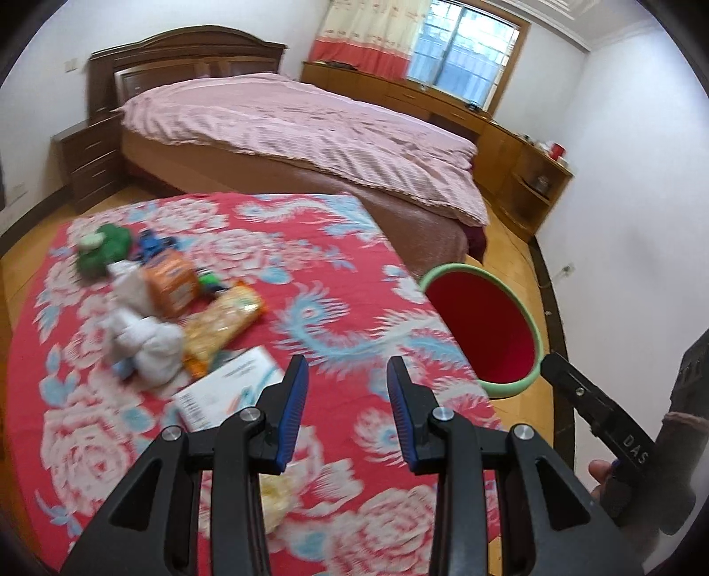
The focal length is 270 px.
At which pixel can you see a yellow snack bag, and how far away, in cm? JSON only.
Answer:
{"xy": [226, 319], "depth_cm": 22.9}

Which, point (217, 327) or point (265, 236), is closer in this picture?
point (217, 327)

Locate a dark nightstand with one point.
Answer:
[91, 164]

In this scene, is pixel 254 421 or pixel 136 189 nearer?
pixel 254 421

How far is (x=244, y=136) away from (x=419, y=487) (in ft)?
3.602

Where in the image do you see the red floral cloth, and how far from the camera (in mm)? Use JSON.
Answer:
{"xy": [337, 284], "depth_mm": 327}

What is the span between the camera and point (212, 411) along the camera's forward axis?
6.84 inches

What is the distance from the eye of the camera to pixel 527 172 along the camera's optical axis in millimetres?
2001

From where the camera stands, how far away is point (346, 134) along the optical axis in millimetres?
1033

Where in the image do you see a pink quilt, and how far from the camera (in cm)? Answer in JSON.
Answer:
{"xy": [310, 133], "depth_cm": 86.2}

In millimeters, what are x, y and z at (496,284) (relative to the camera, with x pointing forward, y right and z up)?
(460, 271, 17)

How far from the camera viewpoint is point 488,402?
0.849 ft

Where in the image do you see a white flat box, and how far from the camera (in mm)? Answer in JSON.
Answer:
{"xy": [231, 386], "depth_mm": 192}

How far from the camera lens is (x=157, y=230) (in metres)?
0.308

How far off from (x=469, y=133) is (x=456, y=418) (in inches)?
123.55

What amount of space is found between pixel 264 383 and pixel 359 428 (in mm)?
89

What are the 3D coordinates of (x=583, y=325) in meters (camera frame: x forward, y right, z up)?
(1.018, 1.192, -0.167)

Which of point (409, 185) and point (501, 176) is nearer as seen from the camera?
point (409, 185)

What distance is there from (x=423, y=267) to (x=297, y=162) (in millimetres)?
526

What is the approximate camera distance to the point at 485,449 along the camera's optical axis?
65 mm

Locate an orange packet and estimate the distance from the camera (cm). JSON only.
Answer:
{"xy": [173, 284], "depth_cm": 21.2}

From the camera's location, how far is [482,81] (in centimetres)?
229.7

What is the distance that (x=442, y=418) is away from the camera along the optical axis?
2.93 inches
